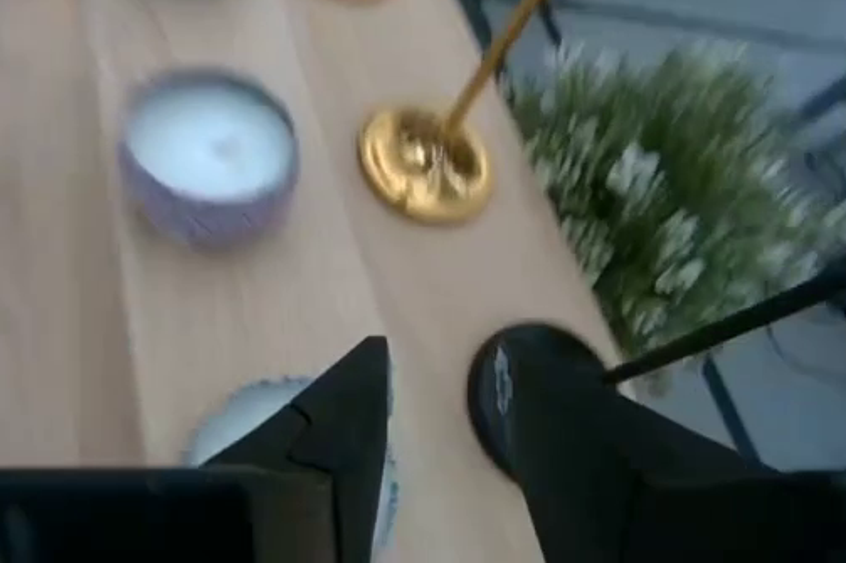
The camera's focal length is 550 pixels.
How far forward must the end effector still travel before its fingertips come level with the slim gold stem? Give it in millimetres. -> 137
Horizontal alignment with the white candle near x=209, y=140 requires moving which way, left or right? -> left
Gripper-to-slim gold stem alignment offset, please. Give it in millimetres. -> right: 28 / up: 53
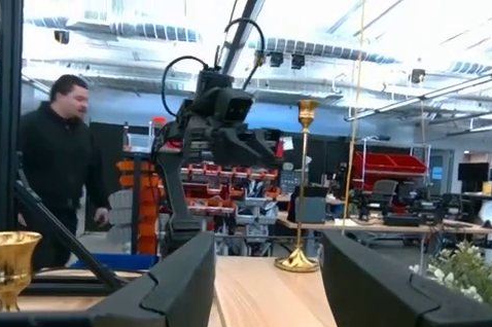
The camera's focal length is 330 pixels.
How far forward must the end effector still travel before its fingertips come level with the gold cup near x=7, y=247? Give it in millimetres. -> 62
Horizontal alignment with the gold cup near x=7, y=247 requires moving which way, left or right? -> left
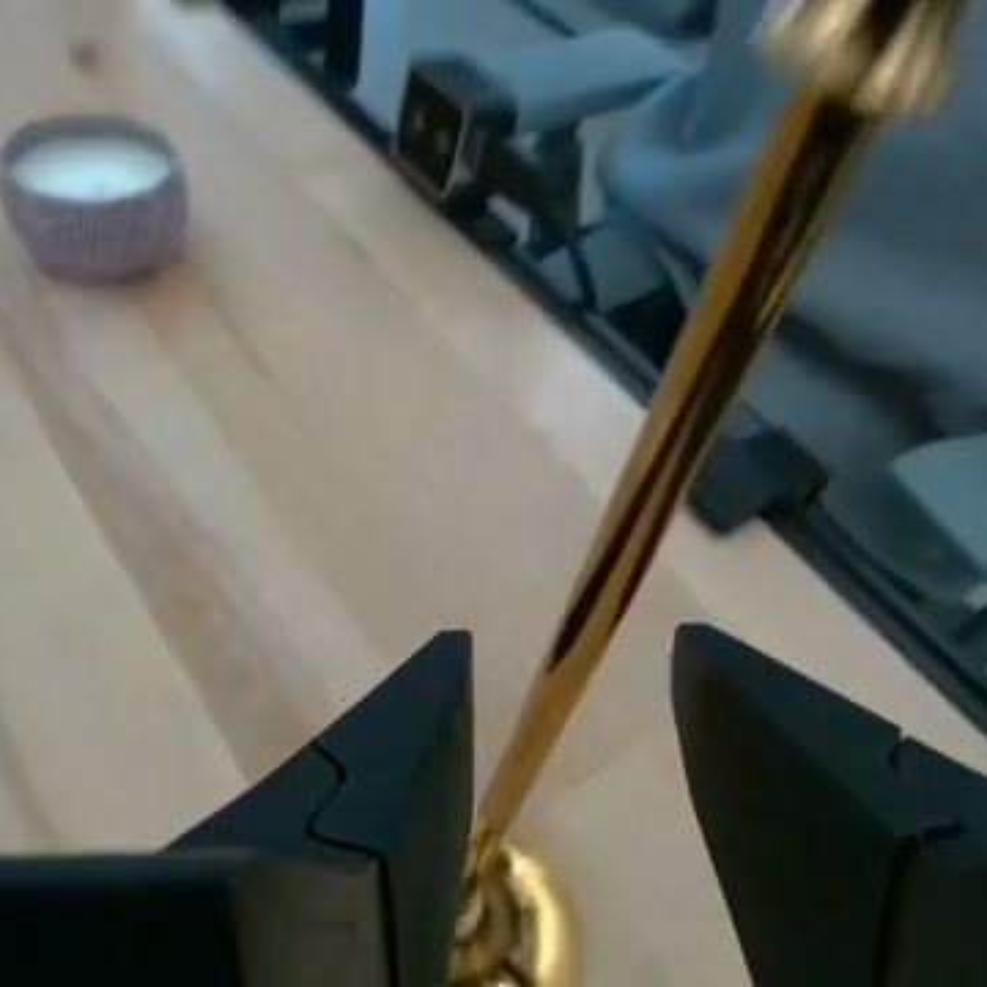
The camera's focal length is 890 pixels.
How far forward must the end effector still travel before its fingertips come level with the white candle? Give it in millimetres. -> 241
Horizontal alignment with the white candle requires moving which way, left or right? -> left
